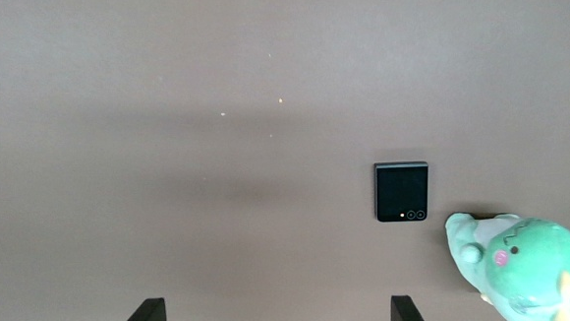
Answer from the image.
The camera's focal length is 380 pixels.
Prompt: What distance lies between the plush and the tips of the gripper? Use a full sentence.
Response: The Euclidean distance from the gripper fingertips to the plush is 32.4 cm.

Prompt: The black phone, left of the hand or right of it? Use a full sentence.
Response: To center on the black phone, the arm must translate right.

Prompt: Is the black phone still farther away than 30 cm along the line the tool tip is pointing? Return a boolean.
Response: True

